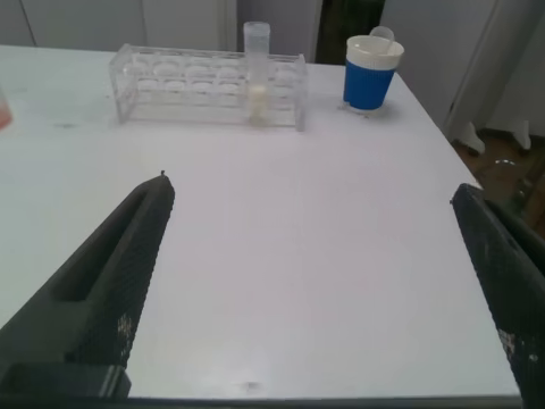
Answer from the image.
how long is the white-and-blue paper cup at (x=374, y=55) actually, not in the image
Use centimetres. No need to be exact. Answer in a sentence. At full length, the white-and-blue paper cup at (x=374, y=55) measures close to 10cm.
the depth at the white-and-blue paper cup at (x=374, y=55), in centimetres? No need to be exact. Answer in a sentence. The camera depth at the white-and-blue paper cup at (x=374, y=55) is 47cm.
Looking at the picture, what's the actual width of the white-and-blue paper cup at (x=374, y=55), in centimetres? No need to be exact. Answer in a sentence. Side to side, the width of the white-and-blue paper cup at (x=374, y=55) is about 6cm.
